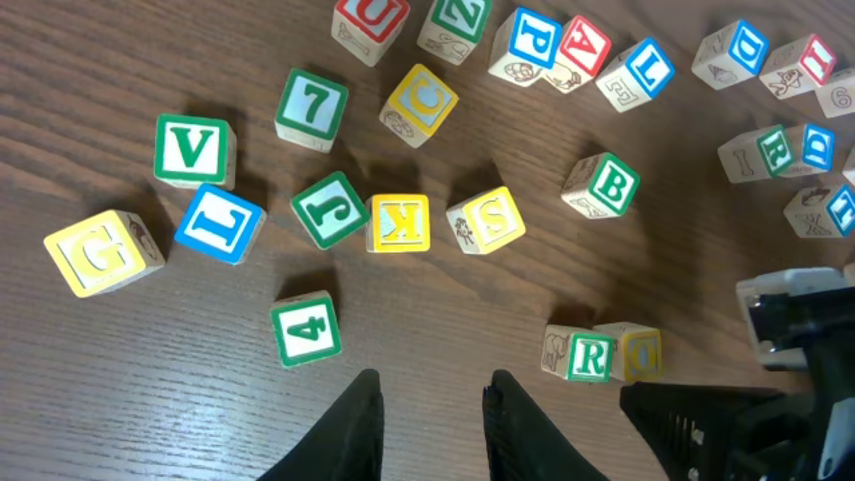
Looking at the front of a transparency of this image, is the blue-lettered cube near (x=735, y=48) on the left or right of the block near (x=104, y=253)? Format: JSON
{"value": "right"}
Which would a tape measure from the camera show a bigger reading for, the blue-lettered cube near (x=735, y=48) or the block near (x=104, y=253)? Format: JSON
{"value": "the blue-lettered cube"}
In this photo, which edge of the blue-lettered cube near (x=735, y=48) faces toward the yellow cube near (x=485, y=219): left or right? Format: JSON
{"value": "left"}
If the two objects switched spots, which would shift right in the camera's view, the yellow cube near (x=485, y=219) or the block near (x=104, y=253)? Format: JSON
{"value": "the block"}
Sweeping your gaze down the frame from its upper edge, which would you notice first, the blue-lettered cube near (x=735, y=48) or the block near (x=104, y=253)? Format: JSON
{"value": "the blue-lettered cube"}
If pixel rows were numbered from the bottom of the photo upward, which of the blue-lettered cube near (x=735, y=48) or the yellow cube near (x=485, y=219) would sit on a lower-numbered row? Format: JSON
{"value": "the yellow cube"}
